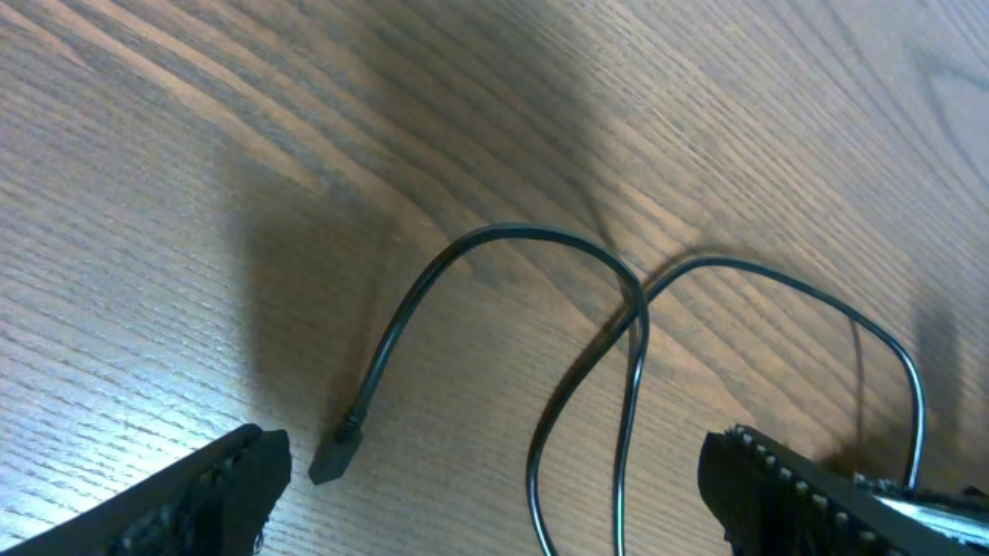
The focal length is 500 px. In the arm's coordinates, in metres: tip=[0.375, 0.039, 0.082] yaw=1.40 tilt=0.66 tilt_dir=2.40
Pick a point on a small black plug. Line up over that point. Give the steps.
Small black plug: pixel (337, 447)
Spot straight below the gripper: (395, 391)
Gap right in the picture ≈ -0.019 m
Gap up in the picture ≈ -0.018 m
Picture right, in the arm's axes = (cos(yaw), sin(yaw)) = (cos(1.40), sin(1.40)) = (0.170, 0.985)
Picture up, in the arm's axes = (-sin(yaw), cos(yaw)) = (-0.985, 0.170)
Move = gap right · picture right + gap up · picture up = -0.019 · (0.170, 0.985) + (-0.018) · (-0.985, 0.170) = (0.014, -0.022) m
Goal = tip + move = (0.375, 0.039) + (0.014, -0.022) = (0.389, 0.017) m
Distance to move = √(0.014² + (-0.022)²) = 0.026 m
Lined up already (within 0.02 m)? 0.026 ≥ 0.02, so no
